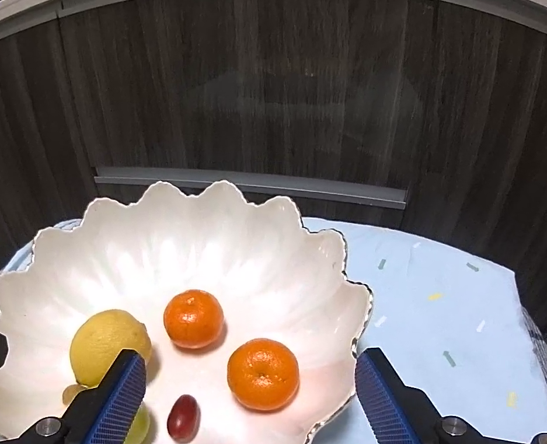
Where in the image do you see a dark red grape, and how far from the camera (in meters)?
(182,418), 0.197 meters

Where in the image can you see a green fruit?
[137,431]

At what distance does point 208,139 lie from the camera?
57.4 cm

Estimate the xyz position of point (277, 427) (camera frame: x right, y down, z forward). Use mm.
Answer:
(4, 127, 198)

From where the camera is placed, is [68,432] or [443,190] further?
[443,190]

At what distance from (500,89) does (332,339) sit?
45.2cm

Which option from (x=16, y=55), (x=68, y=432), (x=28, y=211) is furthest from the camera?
(x=28, y=211)

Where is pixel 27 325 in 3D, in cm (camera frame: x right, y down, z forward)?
(-19.7, 7.9, 23.1)

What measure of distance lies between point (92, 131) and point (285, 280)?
508 mm

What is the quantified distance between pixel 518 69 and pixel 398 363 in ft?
1.479

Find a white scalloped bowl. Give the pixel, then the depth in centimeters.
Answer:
[187,236], 33.2 centimeters

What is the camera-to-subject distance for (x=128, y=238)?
12.61 inches

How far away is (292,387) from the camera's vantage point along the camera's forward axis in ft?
0.680

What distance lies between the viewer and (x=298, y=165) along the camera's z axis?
576 mm

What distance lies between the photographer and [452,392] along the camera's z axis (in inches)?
8.93

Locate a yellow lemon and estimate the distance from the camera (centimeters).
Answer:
[108,343], 20.3 centimeters

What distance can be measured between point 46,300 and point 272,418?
0.210 meters

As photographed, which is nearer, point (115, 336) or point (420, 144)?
point (115, 336)

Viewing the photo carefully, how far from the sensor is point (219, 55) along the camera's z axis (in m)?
0.489

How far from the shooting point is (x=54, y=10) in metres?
0.458

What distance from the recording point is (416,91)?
467mm
